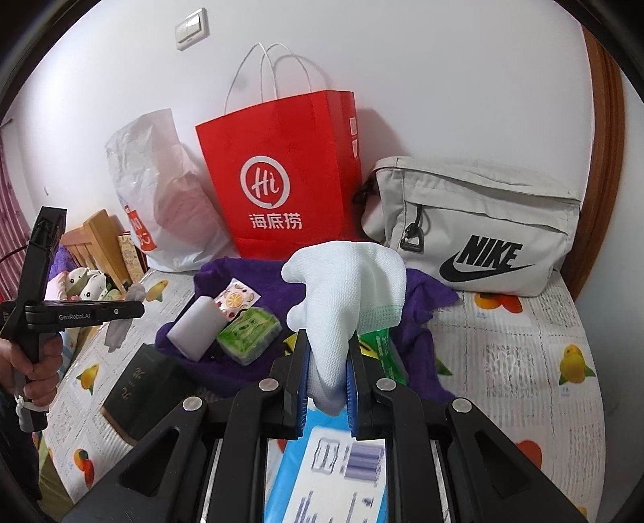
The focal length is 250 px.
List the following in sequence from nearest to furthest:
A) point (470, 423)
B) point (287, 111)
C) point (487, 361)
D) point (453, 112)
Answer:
point (470, 423) → point (487, 361) → point (287, 111) → point (453, 112)

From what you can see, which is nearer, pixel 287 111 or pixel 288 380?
pixel 288 380

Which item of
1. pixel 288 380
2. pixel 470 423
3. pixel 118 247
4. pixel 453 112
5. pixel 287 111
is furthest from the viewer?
pixel 118 247

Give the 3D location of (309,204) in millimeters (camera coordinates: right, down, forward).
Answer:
(-26, -98, 343)

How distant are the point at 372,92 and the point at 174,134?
34.5 cm

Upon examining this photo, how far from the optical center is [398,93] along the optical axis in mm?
309

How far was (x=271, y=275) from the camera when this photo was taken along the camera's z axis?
1.290 ft

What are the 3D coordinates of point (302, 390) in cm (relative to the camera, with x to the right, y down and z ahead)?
(-0.8, 3.8, 7.5)

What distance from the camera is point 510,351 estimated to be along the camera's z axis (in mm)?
241

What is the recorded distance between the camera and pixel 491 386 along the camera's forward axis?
215 mm

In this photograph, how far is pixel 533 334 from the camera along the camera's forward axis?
24.9 centimetres

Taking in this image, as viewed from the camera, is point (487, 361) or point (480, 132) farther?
point (480, 132)

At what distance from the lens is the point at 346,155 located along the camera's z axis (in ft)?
1.06

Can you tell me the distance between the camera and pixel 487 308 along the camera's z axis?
0.995ft

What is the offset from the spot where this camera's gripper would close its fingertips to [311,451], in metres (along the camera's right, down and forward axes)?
(-0.013, 0.098, 0.024)

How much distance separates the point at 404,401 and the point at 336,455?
0.13 m

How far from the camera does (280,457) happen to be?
0.20 metres

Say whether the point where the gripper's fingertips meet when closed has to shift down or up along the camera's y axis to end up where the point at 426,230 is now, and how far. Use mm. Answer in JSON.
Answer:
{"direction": "up", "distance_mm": 93}

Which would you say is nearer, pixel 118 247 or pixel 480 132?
pixel 480 132

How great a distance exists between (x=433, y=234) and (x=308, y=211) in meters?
0.18

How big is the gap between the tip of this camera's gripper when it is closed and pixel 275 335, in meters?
0.19

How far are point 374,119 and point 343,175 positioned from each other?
0.14 meters

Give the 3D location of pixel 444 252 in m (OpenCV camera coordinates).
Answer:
(0.154, -0.028, 0.301)

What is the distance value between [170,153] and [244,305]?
29.5cm

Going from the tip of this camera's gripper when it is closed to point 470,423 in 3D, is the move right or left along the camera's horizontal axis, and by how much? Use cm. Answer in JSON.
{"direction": "right", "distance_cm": 3.9}

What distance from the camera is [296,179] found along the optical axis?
1.061 ft

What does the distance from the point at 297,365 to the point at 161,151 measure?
423 millimetres
